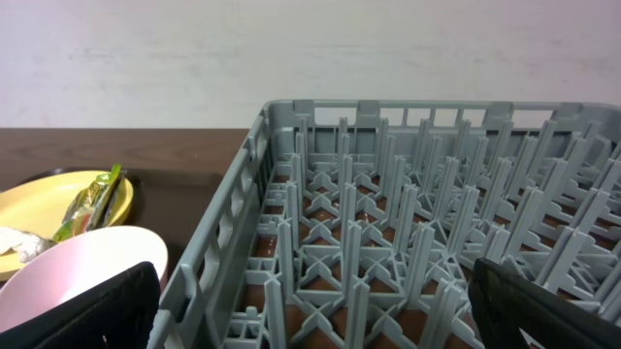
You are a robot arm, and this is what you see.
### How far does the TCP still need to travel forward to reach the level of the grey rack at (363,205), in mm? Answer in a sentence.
Measured along the approach axis, the fingertips are short of the grey rack at (363,205) by 263mm.

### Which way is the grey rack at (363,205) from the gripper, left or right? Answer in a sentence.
Relative to the gripper, the grey rack at (363,205) is on the right.

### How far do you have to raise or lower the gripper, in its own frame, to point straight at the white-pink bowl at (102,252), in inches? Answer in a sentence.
In the gripper frame, the vertical correction needed to align with the white-pink bowl at (102,252) is 4.6in down.

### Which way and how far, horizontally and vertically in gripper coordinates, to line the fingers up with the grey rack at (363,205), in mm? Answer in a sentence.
Aligning the claw with the grey rack at (363,205) in the end effector's frame takes 66mm to the right and 124mm down.

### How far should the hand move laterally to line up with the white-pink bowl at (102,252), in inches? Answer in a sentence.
I need to move sideways to line up with the white-pink bowl at (102,252), and the move is 7.6in to the left.

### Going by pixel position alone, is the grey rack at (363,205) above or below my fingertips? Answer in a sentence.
The grey rack at (363,205) appears above the fingertips in the frame.

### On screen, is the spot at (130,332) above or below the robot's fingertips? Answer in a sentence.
The spot at (130,332) appears below the robot's fingertips in the picture.

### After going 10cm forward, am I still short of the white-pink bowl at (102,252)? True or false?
True.

